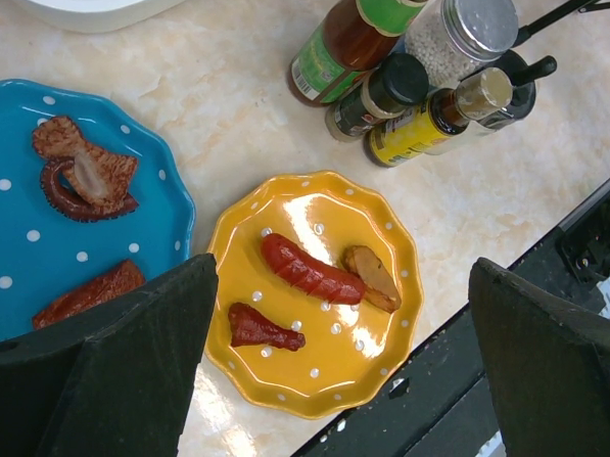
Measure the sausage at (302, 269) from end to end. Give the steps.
Physical size ~ 9.1 cm
Endpoints: (261, 246), (359, 301)
Size in the image = sqrt((359 - 261)**2 + (301 - 246)**2) = 112 px
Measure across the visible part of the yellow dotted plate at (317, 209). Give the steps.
Physical size ~ 19.7 cm
Endpoints: (310, 417), (320, 172)
Size in the image = sqrt((320 - 310)**2 + (417 - 172)**2) = 245 px
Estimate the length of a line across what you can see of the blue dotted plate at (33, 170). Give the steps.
Physical size ~ 14.7 cm
Endpoints: (24, 81), (48, 303)
Size in the image = sqrt((48 - 24)**2 + (303 - 81)**2) = 223 px
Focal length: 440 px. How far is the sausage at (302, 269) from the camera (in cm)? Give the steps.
Depth = focal length * physical size / size in the image = 440 * 9.1 / 112 = 35.8 cm
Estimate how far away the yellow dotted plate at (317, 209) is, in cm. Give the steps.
Depth = focal length * physical size / size in the image = 440 * 19.7 / 245 = 35.4 cm
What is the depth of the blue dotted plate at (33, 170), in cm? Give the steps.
Depth = focal length * physical size / size in the image = 440 * 14.7 / 223 = 29.0 cm
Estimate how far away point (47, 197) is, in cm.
27.9
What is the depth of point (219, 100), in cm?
36.7
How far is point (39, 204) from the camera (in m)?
0.30
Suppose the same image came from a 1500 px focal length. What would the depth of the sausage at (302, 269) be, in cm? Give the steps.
Depth = focal length * physical size / size in the image = 1500 * 9.1 / 112 = 121.9 cm
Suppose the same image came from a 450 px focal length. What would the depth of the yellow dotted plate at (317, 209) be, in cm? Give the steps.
Depth = focal length * physical size / size in the image = 450 * 19.7 / 245 = 36.2 cm
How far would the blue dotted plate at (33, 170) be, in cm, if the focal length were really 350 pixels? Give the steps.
Depth = focal length * physical size / size in the image = 350 * 14.7 / 223 = 23.1 cm
